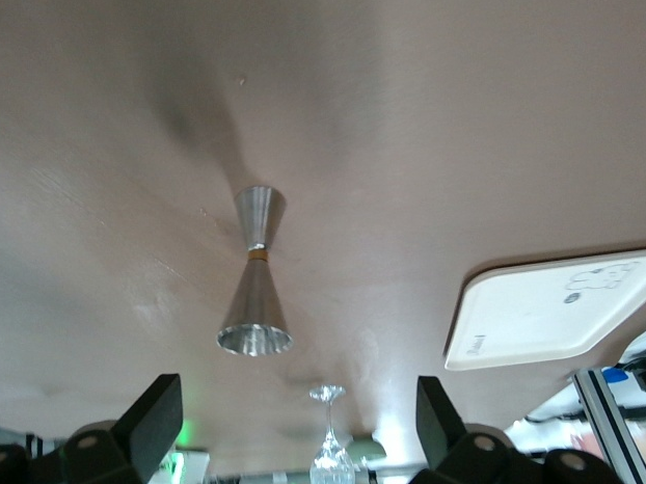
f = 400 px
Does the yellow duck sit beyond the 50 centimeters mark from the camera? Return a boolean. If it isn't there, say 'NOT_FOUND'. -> NOT_FOUND
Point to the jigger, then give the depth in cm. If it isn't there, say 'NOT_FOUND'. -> 257,279, 27 centimeters
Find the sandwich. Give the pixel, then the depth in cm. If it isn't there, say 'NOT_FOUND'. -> NOT_FOUND
